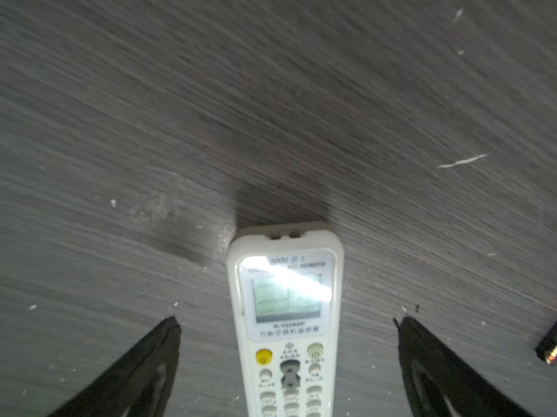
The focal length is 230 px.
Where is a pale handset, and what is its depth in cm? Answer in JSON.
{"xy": [285, 259], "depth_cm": 9.6}
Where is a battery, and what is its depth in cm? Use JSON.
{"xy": [550, 346], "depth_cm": 16.3}
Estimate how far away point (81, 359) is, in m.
0.132
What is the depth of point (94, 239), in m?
0.107
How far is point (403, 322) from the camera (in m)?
0.094
